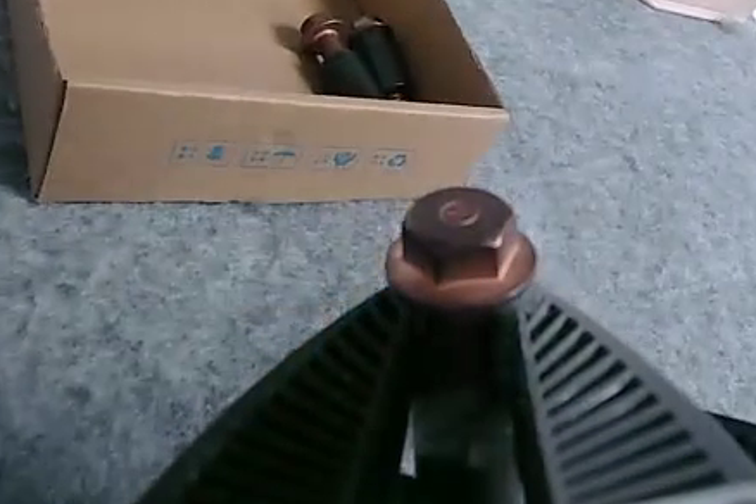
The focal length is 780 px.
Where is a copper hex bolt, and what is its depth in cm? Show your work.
Pixel: (463, 256)
Edges: (401, 234), (534, 267)
Apparent size = sqrt((534 - 401)^2 + (267 - 234)^2) = 137 px
Real size: about 2.1 cm
Depth = focal length * real size / apparent size = 780 * 2.1 / 137 = 12.0 cm
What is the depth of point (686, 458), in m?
0.088
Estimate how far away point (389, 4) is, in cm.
36.1
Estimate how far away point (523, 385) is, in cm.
10.2
